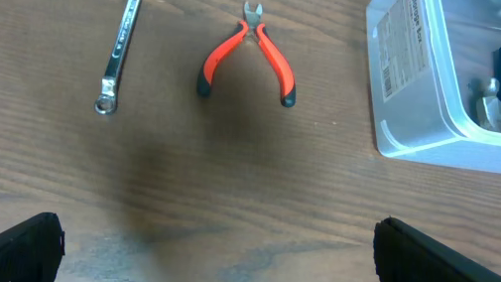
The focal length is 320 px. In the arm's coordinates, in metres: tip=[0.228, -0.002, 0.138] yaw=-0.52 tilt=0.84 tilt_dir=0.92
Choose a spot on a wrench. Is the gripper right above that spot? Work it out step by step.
Wrench: at (105, 105)
Going straight down, the gripper lands at: (187, 240)
Gap right in the image ≈ -0.070 m
Gap up in the image ≈ 0.100 m
Image right, in the arm's axes = (cos(yaw), sin(yaw)) = (cos(-0.52), sin(-0.52)) = (0.868, -0.497)
Image up, in the arm's axes = (-sin(yaw), cos(yaw)) = (0.497, 0.868)
Move = gap right * image right + gap up * image up = -0.070 * (0.868, -0.497) + 0.100 * (0.497, 0.868) = (-0.011, 0.122) m
Target = tip + move = (0.228, -0.002) + (-0.011, 0.122) = (0.217, 0.120) m
Distance to move = sqrt((-0.011)^2 + 0.122^2) = 0.122 m
Lined up (within 0.02 m)? 0.122 >= 0.02, so no
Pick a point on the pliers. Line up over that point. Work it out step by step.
Pliers: at (251, 25)
Going straight down, the gripper lands at: (187, 240)
Gap right in the image ≈ 0.051 m
Gap up in the image ≈ 0.191 m
Image right, in the arm's axes = (cos(yaw), sin(yaw)) = (cos(-0.52), sin(-0.52)) = (0.868, -0.497)
Image up, in the arm's axes = (-sin(yaw), cos(yaw)) = (0.497, 0.868)
Move = gap right * image right + gap up * image up = 0.051 * (0.868, -0.497) + 0.191 * (0.497, 0.868) = (0.139, 0.140) m
Target = tip + move = (0.228, -0.002) + (0.139, 0.140) = (0.367, 0.138) m
Distance to move = sqrt(0.139^2 + 0.140^2) = 0.197 m
Lined up before moving (within 0.02 m)? 0.197 >= 0.02, so no
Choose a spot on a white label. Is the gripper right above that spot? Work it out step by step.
White label: at (401, 36)
Going straight down, the gripper lands at: (187, 240)
Gap right in the image ≈ 0.143 m
Gap up in the image ≈ 0.138 m
Image right, in the arm's axes = (cos(yaw), sin(yaw)) = (cos(-0.52), sin(-0.52)) = (0.868, -0.497)
Image up, in the arm's axes = (-sin(yaw), cos(yaw)) = (0.497, 0.868)
Move = gap right * image right + gap up * image up = 0.143 * (0.868, -0.497) + 0.138 * (0.497, 0.868) = (0.193, 0.049) m
Target = tip + move = (0.228, -0.002) + (0.193, 0.049) = (0.421, 0.047) m
Distance to move = sqrt(0.193^2 + 0.049^2) = 0.199 m
Lined up (within 0.02 m)? 0.199 >= 0.02, so no
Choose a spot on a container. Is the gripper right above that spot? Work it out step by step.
Container: at (451, 6)
Going straight down, the gripper lands at: (187, 240)
Gap right in the image ≈ 0.262 m
Gap up in the image ≈ 0.229 m
Image right, in the arm's axes = (cos(yaw), sin(yaw)) = (cos(-0.52), sin(-0.52)) = (0.868, -0.497)
Image up, in the arm's axes = (-sin(yaw), cos(yaw)) = (0.497, 0.868)
Move = gap right * image right + gap up * image up = 0.262 * (0.868, -0.497) + 0.229 * (0.497, 0.868) = (0.341, 0.069) m
Target = tip + move = (0.228, -0.002) + (0.341, 0.069) = (0.569, 0.067) m
Distance to move = sqrt(0.341^2 + 0.069^2) = 0.348 m
Lined up (within 0.02 m)? 0.348 >= 0.02, so no
